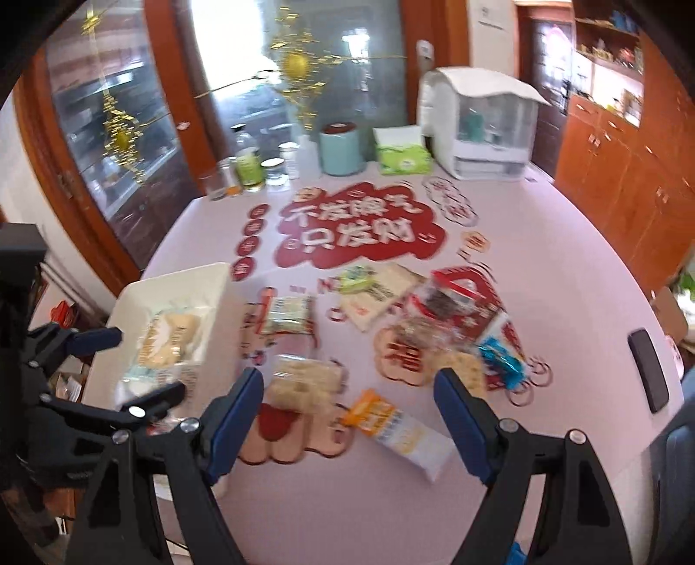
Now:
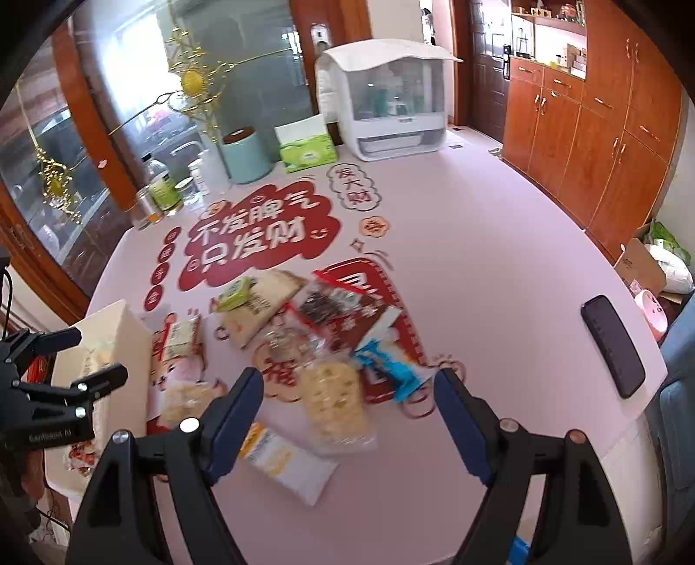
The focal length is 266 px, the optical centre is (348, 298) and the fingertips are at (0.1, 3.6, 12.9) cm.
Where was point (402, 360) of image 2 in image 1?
[516, 357]
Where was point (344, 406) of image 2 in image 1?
[473, 390]
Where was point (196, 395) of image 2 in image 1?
[314, 373]
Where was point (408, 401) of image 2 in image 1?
[513, 392]
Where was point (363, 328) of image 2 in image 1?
[481, 326]
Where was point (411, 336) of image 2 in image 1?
[514, 339]
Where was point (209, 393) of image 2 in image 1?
[332, 373]
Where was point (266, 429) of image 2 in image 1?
[397, 409]
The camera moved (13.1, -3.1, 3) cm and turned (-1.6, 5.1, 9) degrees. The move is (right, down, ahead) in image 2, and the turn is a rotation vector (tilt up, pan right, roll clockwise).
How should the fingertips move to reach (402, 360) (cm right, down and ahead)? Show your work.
In image 1: (516, 357)
Lens distortion: too large to triangulate
Estimated depth ≈ 26.0 cm
Right of the camera ≈ 5.5 cm
Down from the camera ≈ 6.2 cm
Offset = (right, down, depth) - fingertips = (5.5, 6.2, 26.0) - (0.1, 3.6, 12.9) = (5.4, 2.6, 13.1) cm
Would the fingertips close on that exact spot? no
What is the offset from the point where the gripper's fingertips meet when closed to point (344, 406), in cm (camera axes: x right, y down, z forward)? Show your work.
In image 1: (473, 390)
Lens distortion: too large to triangulate
Estimated depth ≈ 24.0 cm
Right of the camera ≈ -0.4 cm
Down from the camera ≈ 10.3 cm
Offset = (right, down, depth) - fingertips = (-0.4, 10.3, 24.0) - (0.1, 3.6, 12.9) = (-0.5, 6.7, 11.1) cm
Would the fingertips close on that exact spot? no
